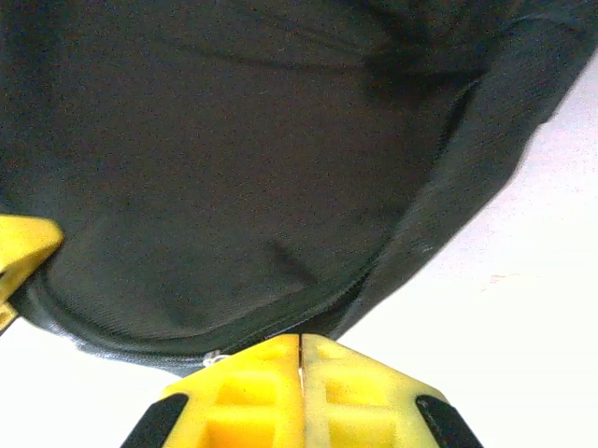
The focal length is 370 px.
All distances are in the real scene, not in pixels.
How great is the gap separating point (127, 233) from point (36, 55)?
13.1 centimetres

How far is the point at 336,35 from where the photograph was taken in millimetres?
182

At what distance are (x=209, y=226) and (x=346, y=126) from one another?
88mm

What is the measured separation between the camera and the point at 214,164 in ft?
0.671

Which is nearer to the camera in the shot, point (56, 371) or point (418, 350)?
point (418, 350)

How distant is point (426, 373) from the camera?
0.197 metres

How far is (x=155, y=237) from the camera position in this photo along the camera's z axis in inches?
7.92

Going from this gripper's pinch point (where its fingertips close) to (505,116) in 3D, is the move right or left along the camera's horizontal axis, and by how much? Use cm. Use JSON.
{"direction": "right", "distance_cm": 7.8}

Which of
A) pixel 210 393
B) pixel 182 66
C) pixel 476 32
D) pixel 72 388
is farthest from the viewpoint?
pixel 72 388

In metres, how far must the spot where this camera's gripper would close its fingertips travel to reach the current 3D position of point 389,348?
0.129

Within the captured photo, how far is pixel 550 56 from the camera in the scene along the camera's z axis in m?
0.136

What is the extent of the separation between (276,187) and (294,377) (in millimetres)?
130

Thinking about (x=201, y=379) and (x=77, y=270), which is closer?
(x=201, y=379)

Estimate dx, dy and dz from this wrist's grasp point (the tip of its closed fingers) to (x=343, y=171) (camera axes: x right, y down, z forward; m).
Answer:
(0.021, -0.060, 0.087)

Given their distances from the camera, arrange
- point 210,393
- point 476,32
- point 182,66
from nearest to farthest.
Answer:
point 210,393 < point 476,32 < point 182,66

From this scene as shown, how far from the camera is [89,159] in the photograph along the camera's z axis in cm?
22.4

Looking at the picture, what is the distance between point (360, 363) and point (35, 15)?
0.272 metres

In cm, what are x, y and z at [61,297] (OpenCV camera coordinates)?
(-11.4, 3.5, 17.5)

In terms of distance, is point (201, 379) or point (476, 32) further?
point (476, 32)

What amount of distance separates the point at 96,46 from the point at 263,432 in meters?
0.250

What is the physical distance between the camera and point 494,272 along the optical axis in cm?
18.5

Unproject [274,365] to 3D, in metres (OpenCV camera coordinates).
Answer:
(-0.005, 0.029, 0.075)

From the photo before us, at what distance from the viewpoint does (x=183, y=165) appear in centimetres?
21.1

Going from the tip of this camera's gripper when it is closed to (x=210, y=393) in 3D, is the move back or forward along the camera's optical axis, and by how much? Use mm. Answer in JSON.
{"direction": "back", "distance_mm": 29}

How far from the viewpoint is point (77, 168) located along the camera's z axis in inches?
8.77

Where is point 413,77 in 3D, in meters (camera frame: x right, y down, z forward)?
(0.055, -0.069, 0.172)

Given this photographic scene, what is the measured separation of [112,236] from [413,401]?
7.32 inches
